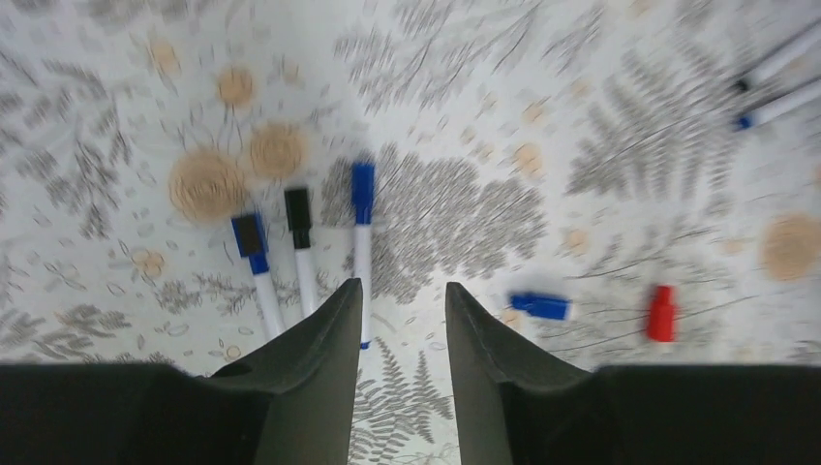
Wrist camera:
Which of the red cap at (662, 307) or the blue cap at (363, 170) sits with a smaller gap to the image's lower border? the red cap
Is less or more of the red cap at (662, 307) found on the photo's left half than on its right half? less
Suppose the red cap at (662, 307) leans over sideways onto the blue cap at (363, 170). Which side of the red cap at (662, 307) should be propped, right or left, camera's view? left
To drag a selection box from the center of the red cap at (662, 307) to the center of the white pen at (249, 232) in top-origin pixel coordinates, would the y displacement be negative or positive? negative
